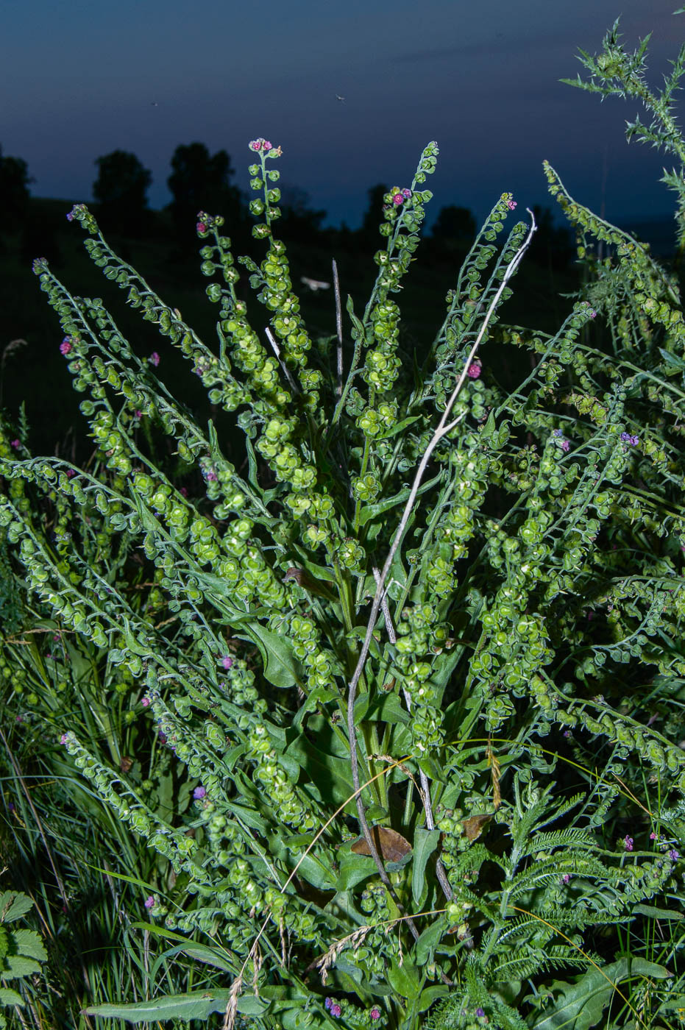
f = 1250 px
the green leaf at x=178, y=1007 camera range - 89.7 centimetres
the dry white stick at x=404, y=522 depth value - 78.0 centimetres
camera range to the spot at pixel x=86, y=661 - 123.4 centimetres
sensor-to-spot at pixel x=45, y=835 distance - 115.9 centimetres
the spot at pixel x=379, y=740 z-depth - 92.4 centimetres
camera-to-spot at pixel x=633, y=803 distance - 108.8 centimetres
